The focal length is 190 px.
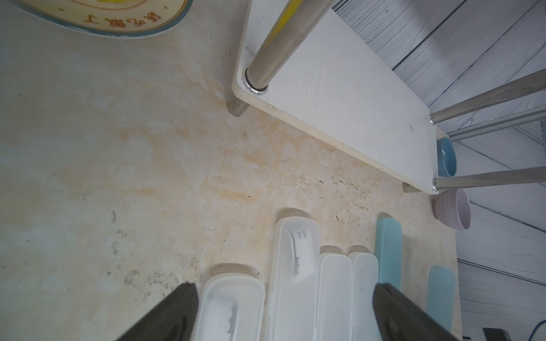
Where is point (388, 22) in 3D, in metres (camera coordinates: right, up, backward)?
(0.232, 0.317, -0.407)

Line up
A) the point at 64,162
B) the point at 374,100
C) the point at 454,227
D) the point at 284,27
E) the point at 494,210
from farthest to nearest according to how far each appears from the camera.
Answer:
the point at 494,210 → the point at 454,227 → the point at 374,100 → the point at 64,162 → the point at 284,27

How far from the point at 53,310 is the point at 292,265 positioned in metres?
0.232

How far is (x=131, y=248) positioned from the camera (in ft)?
0.600

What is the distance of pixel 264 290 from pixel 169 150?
19.1 cm

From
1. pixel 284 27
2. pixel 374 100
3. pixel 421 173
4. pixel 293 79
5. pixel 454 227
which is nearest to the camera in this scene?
pixel 284 27

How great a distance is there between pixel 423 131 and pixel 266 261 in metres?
0.437

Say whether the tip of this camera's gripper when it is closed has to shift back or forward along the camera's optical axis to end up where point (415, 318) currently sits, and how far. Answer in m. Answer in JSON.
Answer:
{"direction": "back", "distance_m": 0.029}

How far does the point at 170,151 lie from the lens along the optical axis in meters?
0.210

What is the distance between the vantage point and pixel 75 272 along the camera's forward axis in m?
0.161

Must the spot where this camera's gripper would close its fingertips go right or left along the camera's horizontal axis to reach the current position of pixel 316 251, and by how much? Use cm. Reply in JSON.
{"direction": "right", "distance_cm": 5.6}

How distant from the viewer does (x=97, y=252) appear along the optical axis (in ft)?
0.559

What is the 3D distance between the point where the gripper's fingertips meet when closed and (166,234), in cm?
15.8

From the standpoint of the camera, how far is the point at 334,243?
33.3 centimetres

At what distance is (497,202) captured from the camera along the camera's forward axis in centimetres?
60.2

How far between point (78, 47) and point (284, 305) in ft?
1.142

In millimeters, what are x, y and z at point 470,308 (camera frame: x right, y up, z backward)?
(600, -372, -596)

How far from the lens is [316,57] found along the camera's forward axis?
0.866 ft

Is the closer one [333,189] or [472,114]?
[333,189]

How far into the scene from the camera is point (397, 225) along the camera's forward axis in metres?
0.420

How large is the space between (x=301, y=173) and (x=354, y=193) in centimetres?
13.6

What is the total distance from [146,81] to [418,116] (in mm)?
505

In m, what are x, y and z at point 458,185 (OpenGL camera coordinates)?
(0.372, -0.008, -0.398)

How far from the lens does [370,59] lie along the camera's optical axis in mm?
339

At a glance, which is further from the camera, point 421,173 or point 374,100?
point 421,173

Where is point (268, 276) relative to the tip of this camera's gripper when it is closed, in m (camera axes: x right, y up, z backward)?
(-0.015, -0.071, -0.164)

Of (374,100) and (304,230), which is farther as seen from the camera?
(374,100)
